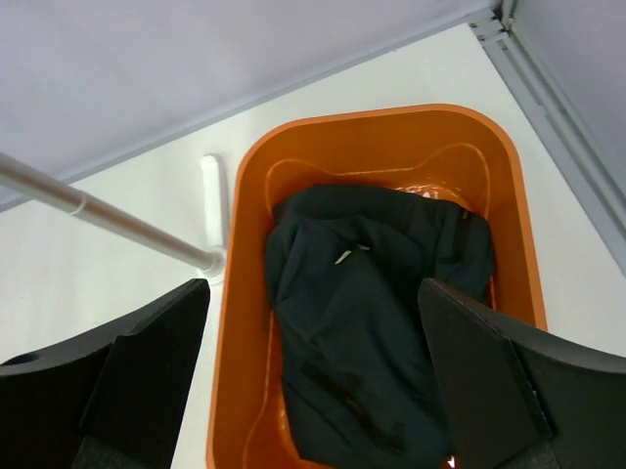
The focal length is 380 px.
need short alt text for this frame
Wrist-camera view of a gripper over an orange bin with dark cloth inside, on a white surface.
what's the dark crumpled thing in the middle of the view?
It's a piece of dark fabric, possibly a garment.
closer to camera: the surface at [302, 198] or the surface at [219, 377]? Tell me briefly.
Going with the surface at [219, 377].
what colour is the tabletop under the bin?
The tabletop is white.
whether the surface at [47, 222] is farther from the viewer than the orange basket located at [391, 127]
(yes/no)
Yes.
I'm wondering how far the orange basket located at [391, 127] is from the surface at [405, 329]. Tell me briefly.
About 20.8 cm, straight-line.
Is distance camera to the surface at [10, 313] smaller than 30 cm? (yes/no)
No.
